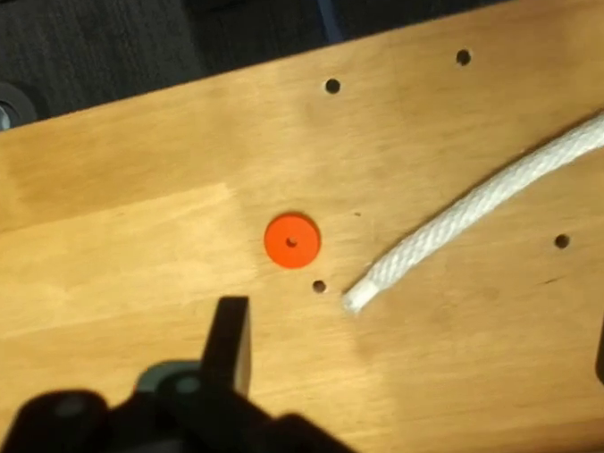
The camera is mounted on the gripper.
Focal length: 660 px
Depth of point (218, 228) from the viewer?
Roughly 45 centimetres
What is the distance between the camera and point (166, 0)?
Roughly 121 centimetres
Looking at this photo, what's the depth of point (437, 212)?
Roughly 43 centimetres
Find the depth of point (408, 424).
Roughly 47 centimetres
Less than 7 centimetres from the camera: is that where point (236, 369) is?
No
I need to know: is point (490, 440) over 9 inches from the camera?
Yes
